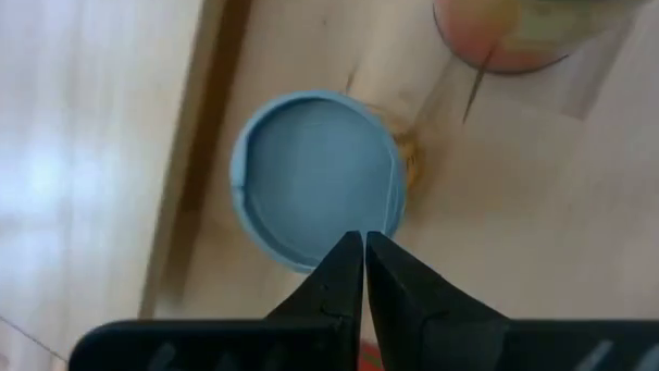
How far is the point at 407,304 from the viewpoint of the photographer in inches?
2.56

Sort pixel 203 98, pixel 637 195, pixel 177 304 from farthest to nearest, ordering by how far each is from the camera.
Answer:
pixel 177 304 → pixel 203 98 → pixel 637 195

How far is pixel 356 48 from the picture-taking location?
165 mm

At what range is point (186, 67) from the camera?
147 millimetres

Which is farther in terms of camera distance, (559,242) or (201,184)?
(201,184)

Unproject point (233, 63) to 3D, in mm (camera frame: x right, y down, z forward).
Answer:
(-51, -64, 186)

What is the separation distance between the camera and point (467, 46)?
0.446 feet

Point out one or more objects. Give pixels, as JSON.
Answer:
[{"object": "blue-topped can", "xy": [319, 182]}]

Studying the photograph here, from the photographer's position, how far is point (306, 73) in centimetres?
17.4

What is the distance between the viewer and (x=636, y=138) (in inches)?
5.34

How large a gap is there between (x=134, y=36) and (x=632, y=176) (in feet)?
0.70

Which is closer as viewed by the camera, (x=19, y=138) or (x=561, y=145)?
(x=561, y=145)

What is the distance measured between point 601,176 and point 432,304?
0.12m

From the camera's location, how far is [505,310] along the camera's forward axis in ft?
0.53

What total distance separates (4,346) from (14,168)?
0.655 ft

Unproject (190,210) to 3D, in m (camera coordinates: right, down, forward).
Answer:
(-0.082, 0.015, 0.209)

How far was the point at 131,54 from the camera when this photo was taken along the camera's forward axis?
6.05 inches

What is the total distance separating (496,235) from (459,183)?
0.094 feet
